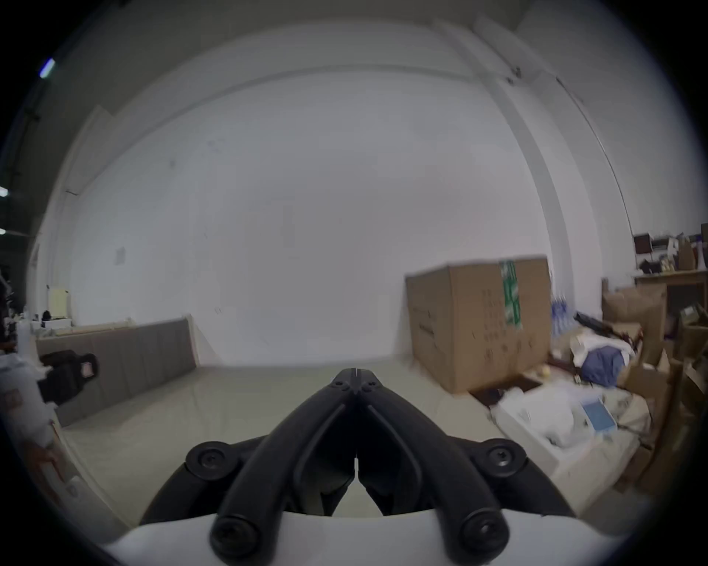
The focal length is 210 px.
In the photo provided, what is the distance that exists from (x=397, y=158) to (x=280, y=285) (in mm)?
1192

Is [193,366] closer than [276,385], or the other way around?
[276,385]

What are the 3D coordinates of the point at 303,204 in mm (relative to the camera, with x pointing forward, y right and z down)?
(1287, -330, -515)

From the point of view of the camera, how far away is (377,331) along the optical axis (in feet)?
4.174

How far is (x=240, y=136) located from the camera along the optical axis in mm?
1299

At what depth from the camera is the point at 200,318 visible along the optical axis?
4.026 feet

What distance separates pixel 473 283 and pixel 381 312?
0.682 metres

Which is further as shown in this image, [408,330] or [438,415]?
[408,330]

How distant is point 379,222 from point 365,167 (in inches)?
16.83

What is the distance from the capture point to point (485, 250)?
4.319ft

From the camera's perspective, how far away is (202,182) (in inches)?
50.05

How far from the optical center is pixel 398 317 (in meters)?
1.280

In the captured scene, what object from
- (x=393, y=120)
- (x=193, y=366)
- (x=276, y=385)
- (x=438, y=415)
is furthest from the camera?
(x=393, y=120)

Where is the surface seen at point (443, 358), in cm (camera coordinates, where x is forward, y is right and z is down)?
(73.9, 35.0, 29.3)

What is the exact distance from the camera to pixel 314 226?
128.3cm

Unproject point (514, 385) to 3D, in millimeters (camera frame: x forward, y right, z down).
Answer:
(559, 586, 375)

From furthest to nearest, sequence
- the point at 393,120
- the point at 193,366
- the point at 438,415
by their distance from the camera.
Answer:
the point at 393,120
the point at 193,366
the point at 438,415

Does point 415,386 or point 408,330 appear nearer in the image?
point 415,386

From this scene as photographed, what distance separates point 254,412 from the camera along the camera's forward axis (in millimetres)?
630

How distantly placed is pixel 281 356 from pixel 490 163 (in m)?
2.218

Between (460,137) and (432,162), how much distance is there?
47.6 centimetres

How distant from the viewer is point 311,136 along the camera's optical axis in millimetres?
1313

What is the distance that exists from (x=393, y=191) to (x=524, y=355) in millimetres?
1220
